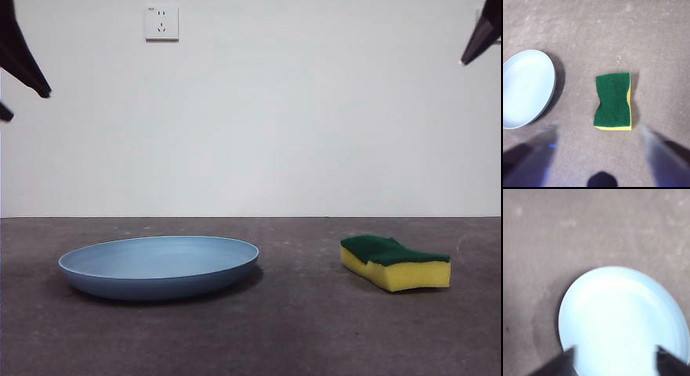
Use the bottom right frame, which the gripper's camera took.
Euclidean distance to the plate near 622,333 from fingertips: 20.5 centimetres
